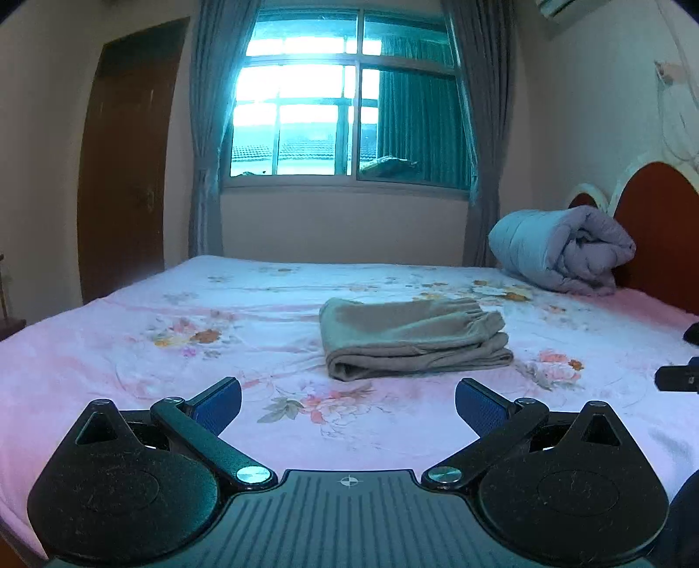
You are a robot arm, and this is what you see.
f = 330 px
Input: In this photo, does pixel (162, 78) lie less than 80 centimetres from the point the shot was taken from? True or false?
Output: false
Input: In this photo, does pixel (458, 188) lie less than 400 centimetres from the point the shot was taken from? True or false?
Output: true
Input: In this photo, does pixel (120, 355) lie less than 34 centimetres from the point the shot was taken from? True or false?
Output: false
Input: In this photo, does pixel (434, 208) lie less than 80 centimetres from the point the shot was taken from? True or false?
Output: false
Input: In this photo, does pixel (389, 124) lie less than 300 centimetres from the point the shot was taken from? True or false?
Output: true
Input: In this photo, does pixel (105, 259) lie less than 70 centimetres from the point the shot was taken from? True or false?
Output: false
